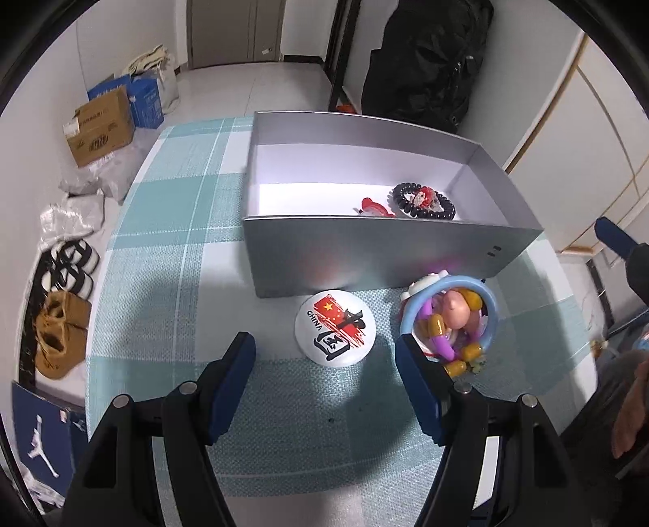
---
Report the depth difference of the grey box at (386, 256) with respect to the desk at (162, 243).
-1.0 inches

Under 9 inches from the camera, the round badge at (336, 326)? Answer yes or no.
Yes

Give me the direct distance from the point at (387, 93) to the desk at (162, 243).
19.6 inches

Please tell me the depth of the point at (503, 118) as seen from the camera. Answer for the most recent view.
11.7 inches

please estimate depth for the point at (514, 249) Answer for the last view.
5.2 inches

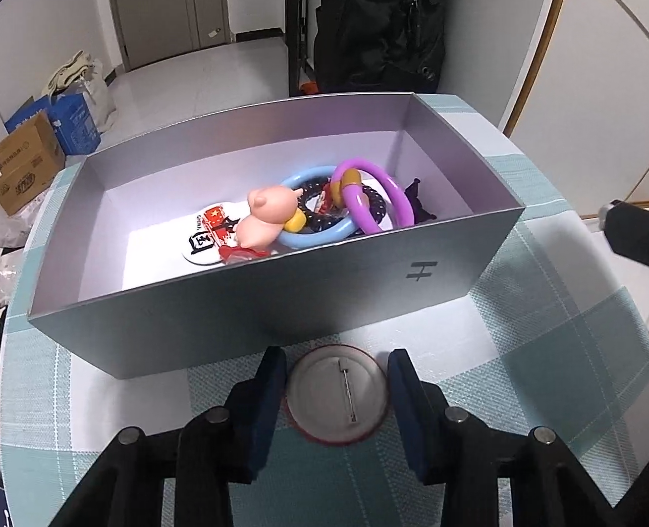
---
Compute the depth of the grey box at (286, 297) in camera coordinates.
3.8 inches

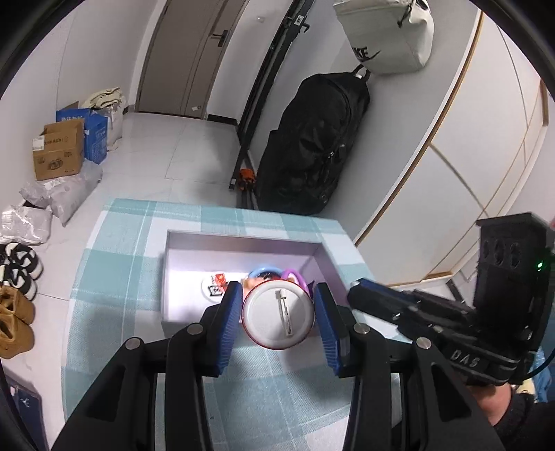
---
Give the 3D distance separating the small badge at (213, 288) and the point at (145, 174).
43.3 inches

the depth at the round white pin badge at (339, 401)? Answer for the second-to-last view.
4.4 inches

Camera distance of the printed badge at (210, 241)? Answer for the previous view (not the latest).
6.0 inches

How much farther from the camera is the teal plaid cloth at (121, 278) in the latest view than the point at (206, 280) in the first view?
2.1 inches

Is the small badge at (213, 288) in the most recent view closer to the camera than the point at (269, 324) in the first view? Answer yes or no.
No

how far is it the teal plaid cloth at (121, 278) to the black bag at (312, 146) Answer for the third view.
17.9 inches

